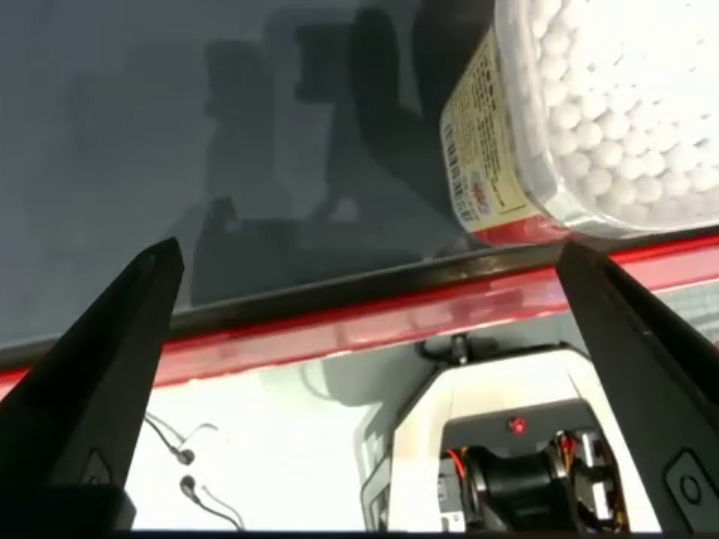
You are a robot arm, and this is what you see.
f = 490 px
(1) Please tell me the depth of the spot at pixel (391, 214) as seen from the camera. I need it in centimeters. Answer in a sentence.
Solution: The spot at pixel (391, 214) has a depth from the camera of 16.0 cm.
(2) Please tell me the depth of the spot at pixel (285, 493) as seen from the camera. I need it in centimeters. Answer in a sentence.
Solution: The spot at pixel (285, 493) has a depth from the camera of 111.4 cm.
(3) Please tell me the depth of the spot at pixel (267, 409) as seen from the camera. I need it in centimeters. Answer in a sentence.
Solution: The spot at pixel (267, 409) has a depth from the camera of 109.1 cm.
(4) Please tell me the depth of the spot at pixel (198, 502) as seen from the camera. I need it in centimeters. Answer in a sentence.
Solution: The spot at pixel (198, 502) has a depth from the camera of 109.7 cm.
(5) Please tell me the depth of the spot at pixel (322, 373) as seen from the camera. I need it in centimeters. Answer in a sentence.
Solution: The spot at pixel (322, 373) has a depth from the camera of 108.9 cm.
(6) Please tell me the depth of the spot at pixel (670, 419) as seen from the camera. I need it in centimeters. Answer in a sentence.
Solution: The spot at pixel (670, 419) has a depth from the camera of 8.4 cm.
